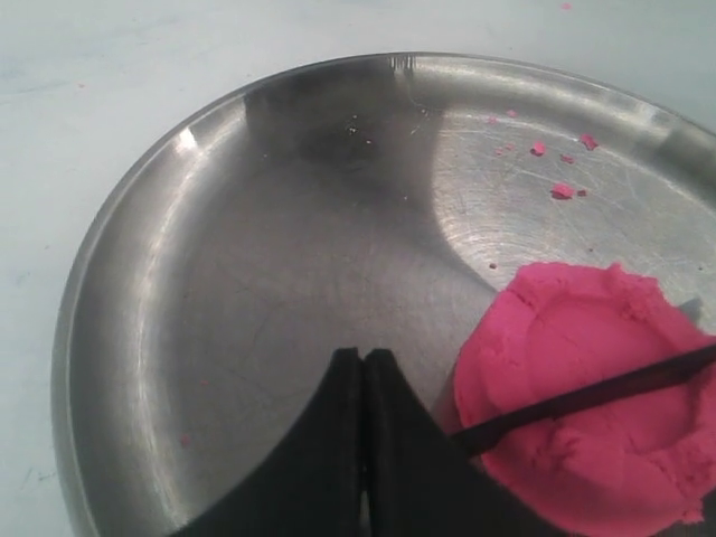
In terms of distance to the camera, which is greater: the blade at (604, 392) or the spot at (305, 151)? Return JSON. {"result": "spot at (305, 151)"}
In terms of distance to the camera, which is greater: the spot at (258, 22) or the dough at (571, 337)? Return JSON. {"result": "spot at (258, 22)"}
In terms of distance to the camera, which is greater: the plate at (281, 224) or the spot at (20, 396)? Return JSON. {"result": "plate at (281, 224)"}
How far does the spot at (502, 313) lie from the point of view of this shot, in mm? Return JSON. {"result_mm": 143}
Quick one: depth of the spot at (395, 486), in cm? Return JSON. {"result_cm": 6.9}
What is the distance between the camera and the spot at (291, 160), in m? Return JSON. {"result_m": 0.209}
